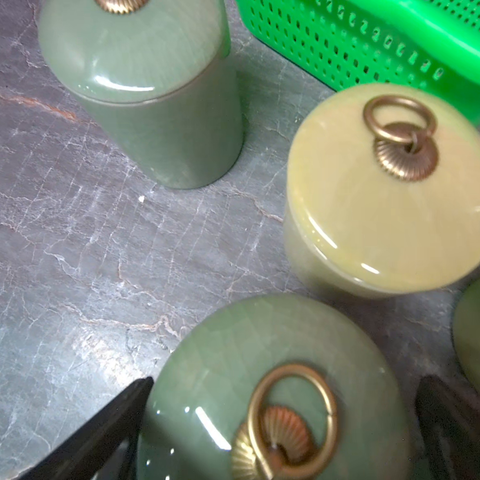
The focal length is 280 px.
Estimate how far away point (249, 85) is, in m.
0.214
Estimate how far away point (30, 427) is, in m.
0.152
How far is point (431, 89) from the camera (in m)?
0.148
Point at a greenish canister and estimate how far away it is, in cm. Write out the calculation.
Location: (274, 332)
Edges: (151, 391), (398, 391)
Span in the image = 398 - 151 = 247 px
Real span ≈ 7.3 cm
Distance from the camera = focal length * real span / span in the image = 280 * 7.3 / 247 = 8.3 cm
